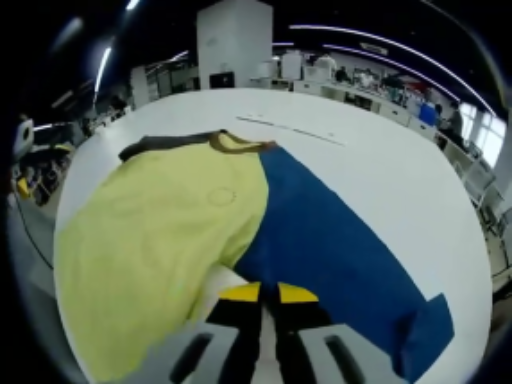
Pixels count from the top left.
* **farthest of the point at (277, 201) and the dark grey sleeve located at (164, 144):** dark grey sleeve located at (164, 144)
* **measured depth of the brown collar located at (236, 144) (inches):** 11.1
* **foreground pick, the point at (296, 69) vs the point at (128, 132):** point at (128, 132)
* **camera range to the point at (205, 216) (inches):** 6.6
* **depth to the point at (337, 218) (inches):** 6.6
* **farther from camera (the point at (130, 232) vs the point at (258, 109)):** point at (258, 109)
